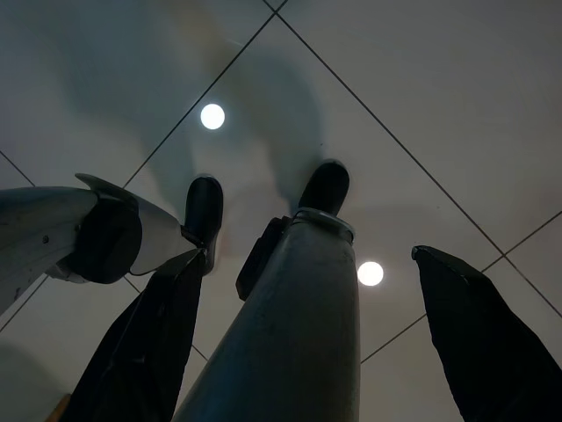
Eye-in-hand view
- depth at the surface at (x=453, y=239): 63.0 cm.
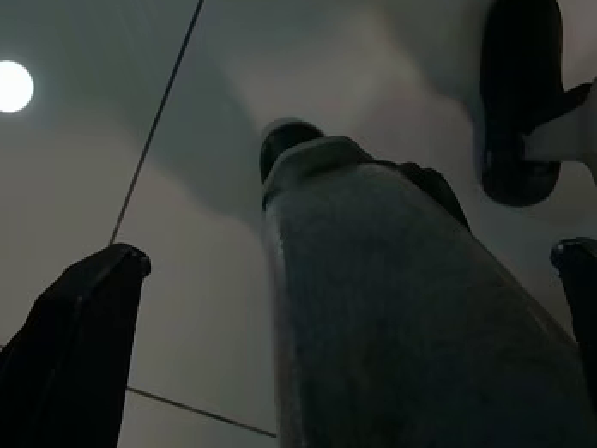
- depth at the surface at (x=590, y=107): 47.3 cm.
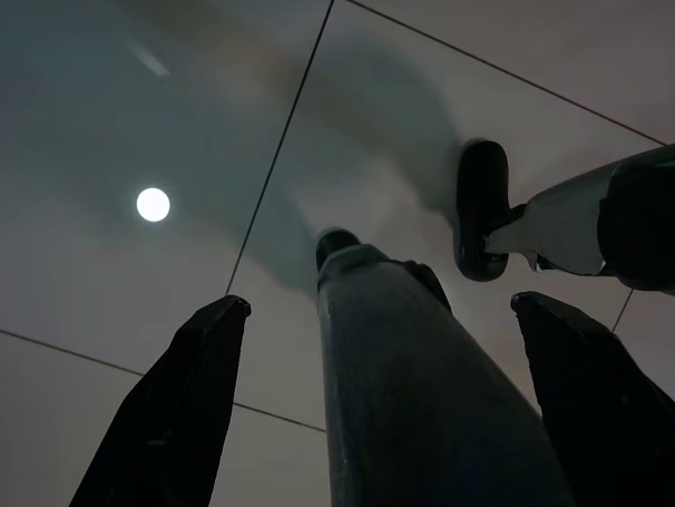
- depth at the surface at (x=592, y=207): 36.6 cm.
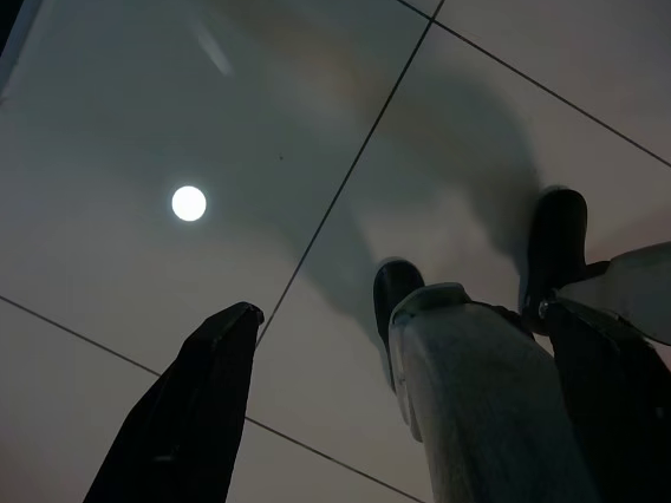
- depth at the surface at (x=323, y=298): 64.6 cm.
